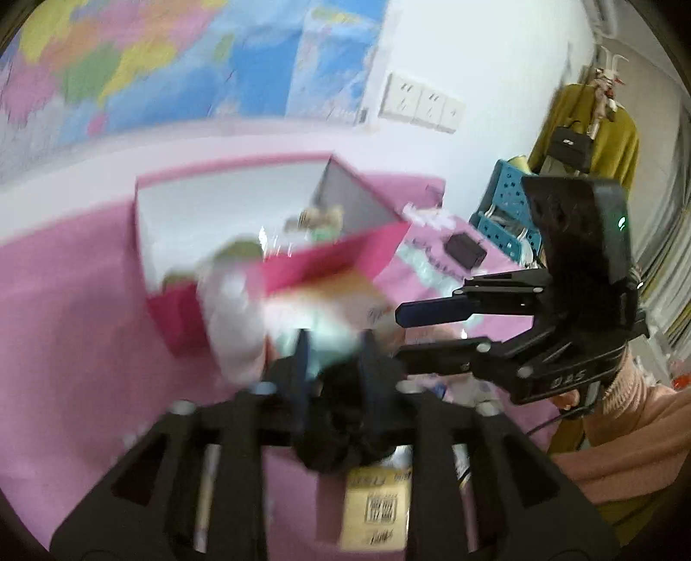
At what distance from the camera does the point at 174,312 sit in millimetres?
172

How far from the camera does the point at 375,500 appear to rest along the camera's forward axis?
13.7 centimetres

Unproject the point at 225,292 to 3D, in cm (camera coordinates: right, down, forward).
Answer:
(-6.6, 1.1, 15.1)

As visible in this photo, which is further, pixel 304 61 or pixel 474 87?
pixel 474 87

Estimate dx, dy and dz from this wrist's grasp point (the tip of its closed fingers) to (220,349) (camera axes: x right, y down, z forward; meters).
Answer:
(-0.082, 0.020, 0.043)

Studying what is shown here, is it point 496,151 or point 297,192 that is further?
point 496,151

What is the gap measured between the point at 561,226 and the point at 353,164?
0.421m

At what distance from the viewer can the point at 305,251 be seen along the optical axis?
0.713 feet

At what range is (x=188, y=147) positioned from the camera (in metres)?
0.308

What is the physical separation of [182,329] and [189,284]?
5.3 cm

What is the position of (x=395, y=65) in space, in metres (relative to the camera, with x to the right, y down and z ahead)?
(0.100, -0.349, 0.336)

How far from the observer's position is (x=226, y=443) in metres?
0.053

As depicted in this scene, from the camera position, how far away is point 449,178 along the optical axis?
630 mm

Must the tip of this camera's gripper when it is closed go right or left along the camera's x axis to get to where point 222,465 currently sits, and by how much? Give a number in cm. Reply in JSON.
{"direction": "left", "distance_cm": 2.6}

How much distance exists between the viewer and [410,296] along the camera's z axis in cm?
31.4

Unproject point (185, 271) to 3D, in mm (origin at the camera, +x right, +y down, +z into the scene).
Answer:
(-172, -2, 272)

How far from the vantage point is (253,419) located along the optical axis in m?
0.063

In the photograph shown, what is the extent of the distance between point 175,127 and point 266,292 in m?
0.277

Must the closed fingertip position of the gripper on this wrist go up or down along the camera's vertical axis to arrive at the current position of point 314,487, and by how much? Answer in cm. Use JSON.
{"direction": "down", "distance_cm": 13.6}

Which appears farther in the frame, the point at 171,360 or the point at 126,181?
the point at 126,181

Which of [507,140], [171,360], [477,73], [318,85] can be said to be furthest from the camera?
[507,140]

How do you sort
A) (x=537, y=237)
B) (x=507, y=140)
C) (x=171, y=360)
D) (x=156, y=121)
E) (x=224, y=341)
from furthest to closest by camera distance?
(x=537, y=237) → (x=507, y=140) → (x=156, y=121) → (x=171, y=360) → (x=224, y=341)

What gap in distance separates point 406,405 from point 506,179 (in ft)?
2.948

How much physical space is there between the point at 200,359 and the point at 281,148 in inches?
12.77

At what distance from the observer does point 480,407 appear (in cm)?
6.5

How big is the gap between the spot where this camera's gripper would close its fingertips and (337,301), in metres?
0.108

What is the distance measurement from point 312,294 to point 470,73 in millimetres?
582
